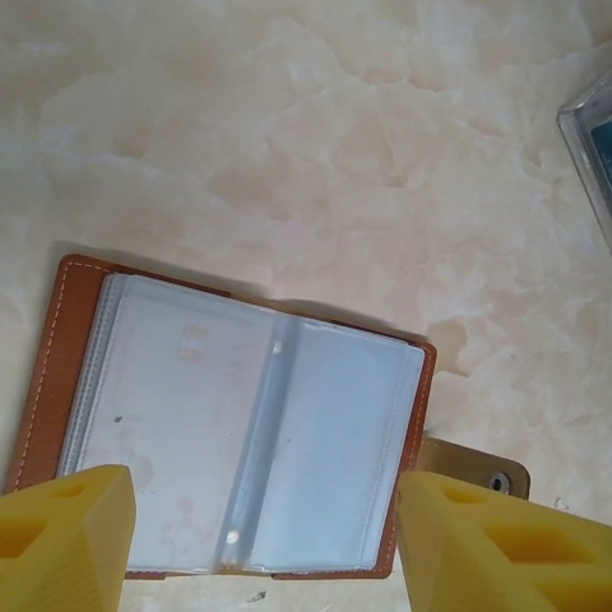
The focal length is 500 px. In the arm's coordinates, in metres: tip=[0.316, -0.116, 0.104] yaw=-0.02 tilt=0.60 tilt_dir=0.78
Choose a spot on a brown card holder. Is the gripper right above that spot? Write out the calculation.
Brown card holder: at (79, 281)
Going straight down, the gripper lands at: (157, 402)
Gap right in the image ≈ -0.025 m
Gap up in the image ≈ 0.042 m
Image right, in the arm's axes = (cos(yaw), sin(yaw)) = (cos(-0.02), sin(-0.02)) = (1.000, -0.020)
Image up, in the arm's axes = (-sin(yaw), cos(yaw)) = (0.020, 1.000)
Move = gap right * image right + gap up * image up = -0.025 * (1.000, -0.020) + 0.042 * (0.020, 1.000) = (-0.024, 0.043) m
New position = tip + move = (0.316, -0.116) + (-0.024, 0.043) = (0.292, -0.073) m
Length of the move = sqrt((-0.024)^2 + 0.043^2) = 0.049 m
Lined up (within 0.02 m)? 0.049 >= 0.02, so no
